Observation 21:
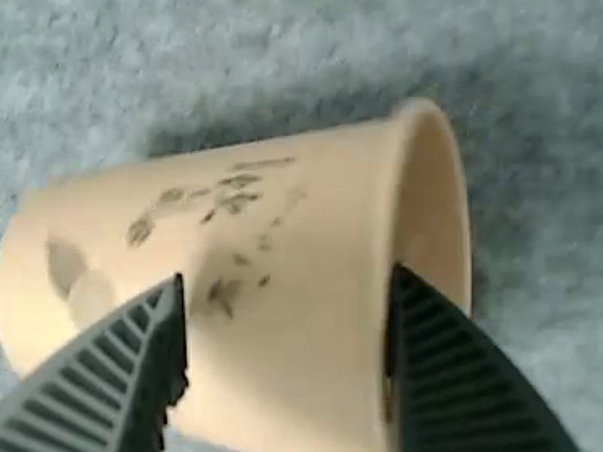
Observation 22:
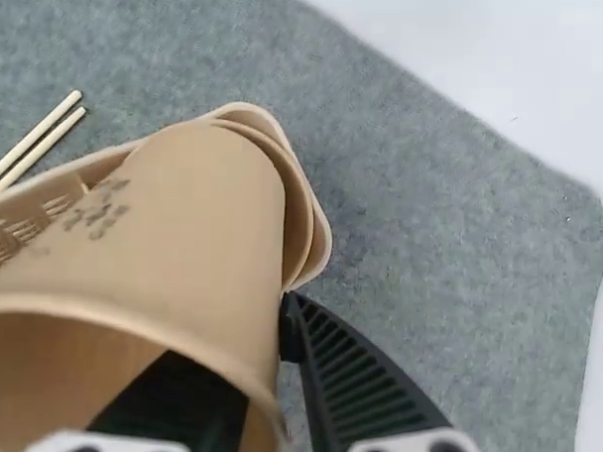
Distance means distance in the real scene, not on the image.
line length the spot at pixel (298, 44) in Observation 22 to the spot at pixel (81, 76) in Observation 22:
17.8 centimeters
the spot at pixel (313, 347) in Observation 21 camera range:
12.5 centimeters
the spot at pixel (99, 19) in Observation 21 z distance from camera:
19.4 centimeters
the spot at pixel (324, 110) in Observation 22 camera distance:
39.4 centimeters
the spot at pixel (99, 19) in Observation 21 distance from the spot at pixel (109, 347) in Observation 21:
11.7 centimeters
